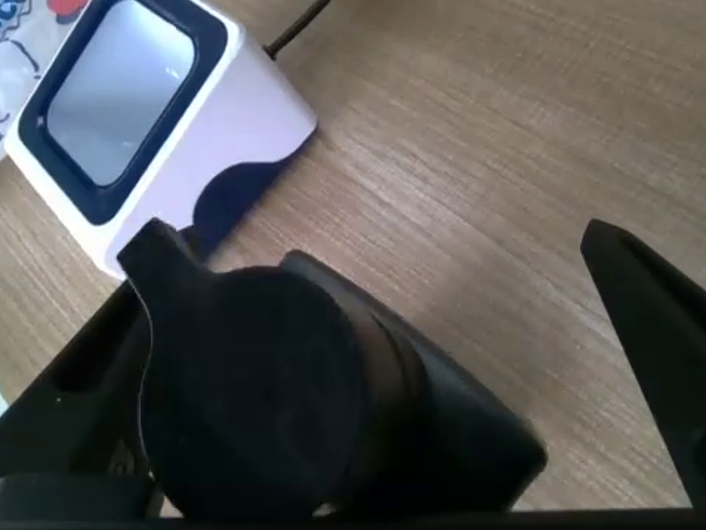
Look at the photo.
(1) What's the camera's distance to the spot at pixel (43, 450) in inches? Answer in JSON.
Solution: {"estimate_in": 2.6}
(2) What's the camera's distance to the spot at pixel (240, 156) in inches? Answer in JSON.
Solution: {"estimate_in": 7.9}
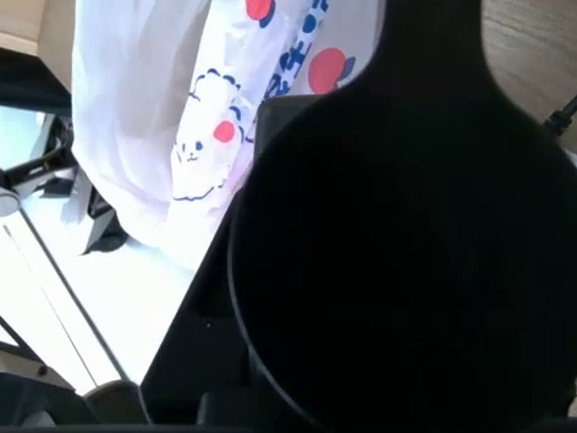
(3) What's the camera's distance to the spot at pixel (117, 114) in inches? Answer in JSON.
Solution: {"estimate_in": 13.6}
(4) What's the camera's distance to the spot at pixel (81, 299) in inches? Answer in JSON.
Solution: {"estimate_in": 80.1}
